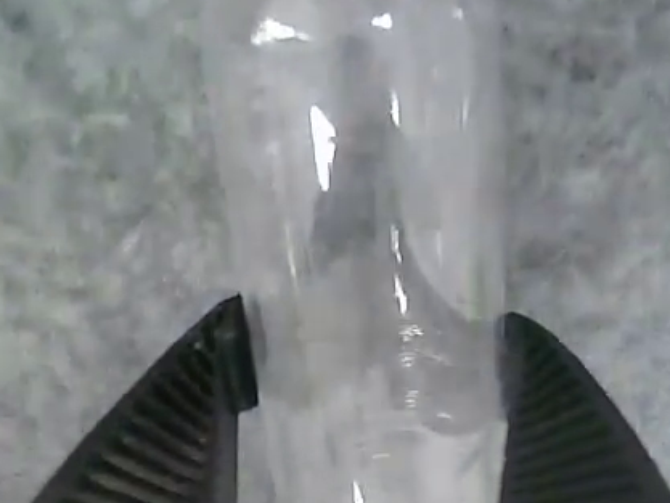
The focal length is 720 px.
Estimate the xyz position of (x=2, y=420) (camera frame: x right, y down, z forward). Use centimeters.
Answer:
(-6.8, 3.4, 15.7)

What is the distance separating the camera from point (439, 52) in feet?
0.387

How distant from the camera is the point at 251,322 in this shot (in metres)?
0.137

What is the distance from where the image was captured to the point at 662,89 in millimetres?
131

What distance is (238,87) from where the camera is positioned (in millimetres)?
120

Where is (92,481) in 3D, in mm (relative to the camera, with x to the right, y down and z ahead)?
(-29, 28, 92)

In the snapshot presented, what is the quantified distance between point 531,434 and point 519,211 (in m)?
0.051

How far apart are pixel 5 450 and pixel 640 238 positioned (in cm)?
13.8

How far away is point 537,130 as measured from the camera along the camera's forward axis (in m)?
0.134

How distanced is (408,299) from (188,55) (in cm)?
5.9

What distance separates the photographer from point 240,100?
121 millimetres

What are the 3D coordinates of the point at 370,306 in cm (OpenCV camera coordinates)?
(0.7, 1.0, 13.4)

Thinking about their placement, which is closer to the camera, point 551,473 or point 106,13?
point 551,473

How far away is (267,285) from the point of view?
13.4 centimetres

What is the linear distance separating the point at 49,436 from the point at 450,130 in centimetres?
10.5

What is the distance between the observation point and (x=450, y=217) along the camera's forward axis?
0.129 m

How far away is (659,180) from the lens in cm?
13.7

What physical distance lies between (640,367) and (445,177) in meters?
0.065

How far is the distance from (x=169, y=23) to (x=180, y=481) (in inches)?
3.04

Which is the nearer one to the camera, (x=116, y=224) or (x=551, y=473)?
(x=551, y=473)
